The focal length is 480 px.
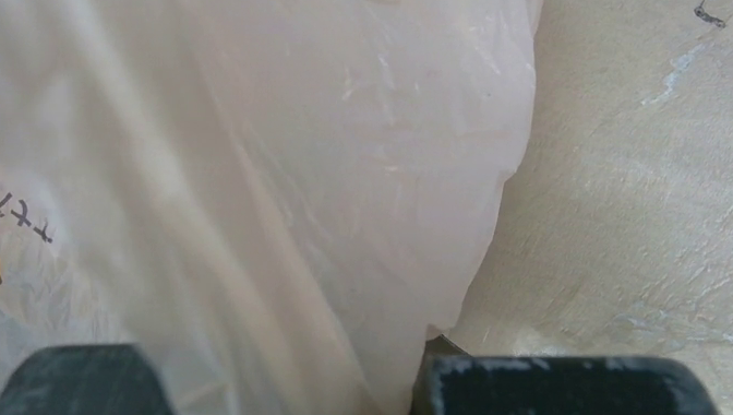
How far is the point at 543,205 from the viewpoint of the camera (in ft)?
0.678

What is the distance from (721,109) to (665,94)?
20 mm

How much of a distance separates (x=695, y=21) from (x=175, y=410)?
0.738 feet

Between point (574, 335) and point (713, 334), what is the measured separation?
5.0 centimetres

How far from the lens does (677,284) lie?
0.184m

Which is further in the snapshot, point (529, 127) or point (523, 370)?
point (529, 127)

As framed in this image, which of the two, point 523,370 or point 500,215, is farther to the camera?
point 500,215

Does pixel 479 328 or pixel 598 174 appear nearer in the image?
pixel 598 174

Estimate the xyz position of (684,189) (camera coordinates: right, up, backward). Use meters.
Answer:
(0.125, 0.007, -0.183)

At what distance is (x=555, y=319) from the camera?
0.670 ft

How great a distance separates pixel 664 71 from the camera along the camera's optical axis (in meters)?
0.187

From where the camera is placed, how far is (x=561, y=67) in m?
0.204

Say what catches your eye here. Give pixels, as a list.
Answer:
- film (228, 147)

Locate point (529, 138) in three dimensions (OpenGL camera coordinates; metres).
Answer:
(0.073, 0.031, -0.210)

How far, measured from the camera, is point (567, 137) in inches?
7.98

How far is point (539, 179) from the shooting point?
0.682 ft

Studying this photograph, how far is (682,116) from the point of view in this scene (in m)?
0.184

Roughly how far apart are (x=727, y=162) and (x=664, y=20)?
2.43 inches
